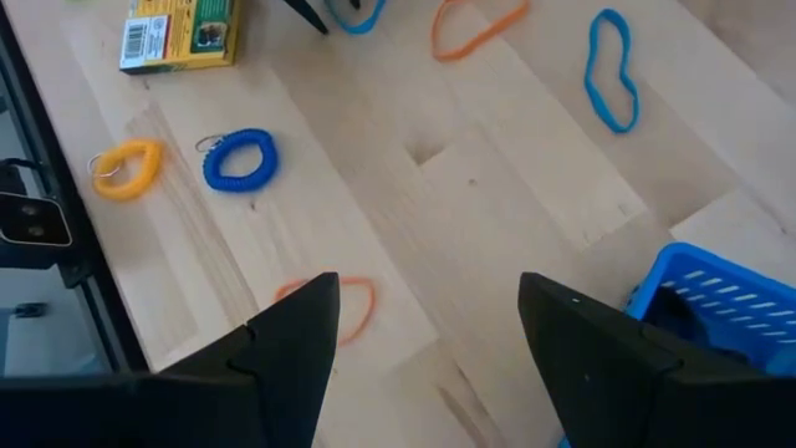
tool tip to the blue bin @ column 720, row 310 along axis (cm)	7.6
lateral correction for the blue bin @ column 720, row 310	right
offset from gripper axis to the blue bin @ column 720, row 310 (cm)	right 15.1 / down 5.5
